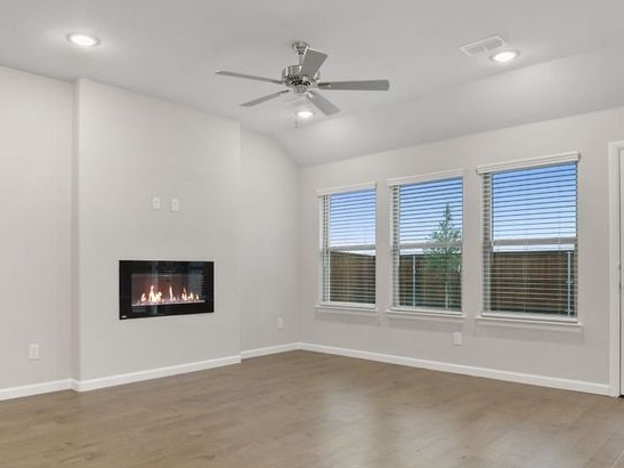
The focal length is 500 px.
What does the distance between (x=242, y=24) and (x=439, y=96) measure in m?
2.32

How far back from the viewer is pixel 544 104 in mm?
4778

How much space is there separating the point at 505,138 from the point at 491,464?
11.3 ft

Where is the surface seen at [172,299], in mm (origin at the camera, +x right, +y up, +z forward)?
(-1500, -713, 5261)

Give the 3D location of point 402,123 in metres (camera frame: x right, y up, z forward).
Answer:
(1.00, 1.22, 5.66)

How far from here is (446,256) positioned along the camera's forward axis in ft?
18.5

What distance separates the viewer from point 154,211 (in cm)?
517

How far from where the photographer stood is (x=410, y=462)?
2868mm

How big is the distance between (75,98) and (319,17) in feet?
8.64

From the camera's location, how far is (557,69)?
14.3 feet

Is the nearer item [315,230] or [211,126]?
[211,126]

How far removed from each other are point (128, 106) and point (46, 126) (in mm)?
791

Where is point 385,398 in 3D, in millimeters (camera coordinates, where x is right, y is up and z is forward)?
(638, -1453, 4295)

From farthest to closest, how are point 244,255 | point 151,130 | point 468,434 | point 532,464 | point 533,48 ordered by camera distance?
point 244,255, point 151,130, point 533,48, point 468,434, point 532,464

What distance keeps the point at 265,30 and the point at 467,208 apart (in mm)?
2935

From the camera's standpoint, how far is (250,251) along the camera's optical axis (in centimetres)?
635

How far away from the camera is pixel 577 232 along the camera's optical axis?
15.6 ft

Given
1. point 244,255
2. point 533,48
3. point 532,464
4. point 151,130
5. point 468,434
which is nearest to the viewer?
point 532,464

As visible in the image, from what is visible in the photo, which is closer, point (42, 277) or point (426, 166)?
point (42, 277)

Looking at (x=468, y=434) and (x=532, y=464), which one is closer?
(x=532, y=464)

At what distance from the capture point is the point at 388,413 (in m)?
3.85

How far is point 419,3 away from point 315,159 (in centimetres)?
354

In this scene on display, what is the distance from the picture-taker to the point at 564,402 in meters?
4.22
